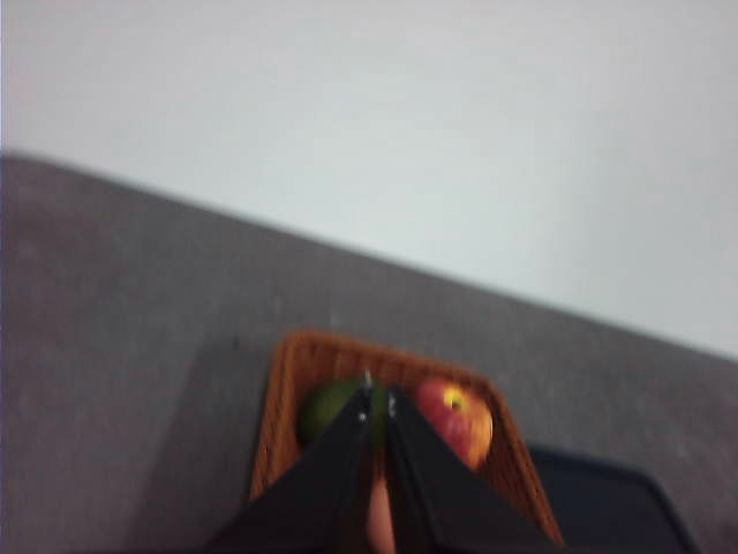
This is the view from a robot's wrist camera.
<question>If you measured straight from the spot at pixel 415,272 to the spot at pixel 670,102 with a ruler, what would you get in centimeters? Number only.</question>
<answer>41.0</answer>
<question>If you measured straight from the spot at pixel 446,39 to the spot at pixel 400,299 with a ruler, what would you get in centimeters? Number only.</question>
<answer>32.7</answer>
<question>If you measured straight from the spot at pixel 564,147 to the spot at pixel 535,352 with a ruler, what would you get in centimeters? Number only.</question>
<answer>28.0</answer>
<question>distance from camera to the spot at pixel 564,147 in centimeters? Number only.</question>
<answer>71.1</answer>
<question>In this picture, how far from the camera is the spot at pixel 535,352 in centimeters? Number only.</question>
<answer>70.0</answer>
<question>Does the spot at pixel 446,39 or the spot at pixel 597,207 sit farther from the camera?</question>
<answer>spot at pixel 597,207</answer>
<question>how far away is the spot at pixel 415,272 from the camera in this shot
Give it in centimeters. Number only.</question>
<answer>79.4</answer>
